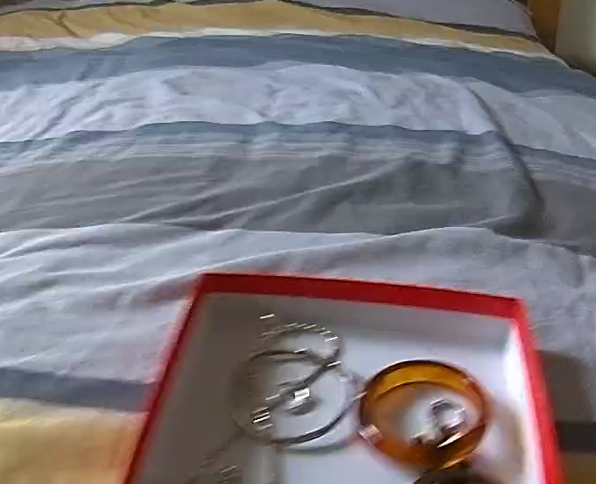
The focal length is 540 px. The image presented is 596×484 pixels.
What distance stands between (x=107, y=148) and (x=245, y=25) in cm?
81.3

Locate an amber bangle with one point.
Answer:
(423, 411)

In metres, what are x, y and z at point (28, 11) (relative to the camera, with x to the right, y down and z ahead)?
(-0.782, -0.765, 1.421)

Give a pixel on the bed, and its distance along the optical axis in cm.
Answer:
(235, 155), 58.6 cm

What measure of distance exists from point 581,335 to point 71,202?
0.465 metres

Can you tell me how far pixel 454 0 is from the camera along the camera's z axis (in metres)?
1.438

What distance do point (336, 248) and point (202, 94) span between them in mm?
485

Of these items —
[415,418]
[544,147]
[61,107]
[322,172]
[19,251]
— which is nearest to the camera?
[415,418]

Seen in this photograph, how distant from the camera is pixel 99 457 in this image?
0.851ft

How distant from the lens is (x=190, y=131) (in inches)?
26.00

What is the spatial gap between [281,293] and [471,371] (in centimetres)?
12.9

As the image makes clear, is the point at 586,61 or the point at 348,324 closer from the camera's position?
the point at 348,324

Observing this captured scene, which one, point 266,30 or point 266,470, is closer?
point 266,470

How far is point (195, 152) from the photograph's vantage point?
597 mm

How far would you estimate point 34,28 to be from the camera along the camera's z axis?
1.349 metres

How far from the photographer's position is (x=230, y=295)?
0.347 m

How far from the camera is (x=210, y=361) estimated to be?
1.056ft

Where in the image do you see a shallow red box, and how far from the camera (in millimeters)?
(546,418), 243 millimeters

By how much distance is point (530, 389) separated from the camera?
10.77 inches

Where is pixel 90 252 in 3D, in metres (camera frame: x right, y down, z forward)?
(-0.170, 0.004, 0.427)
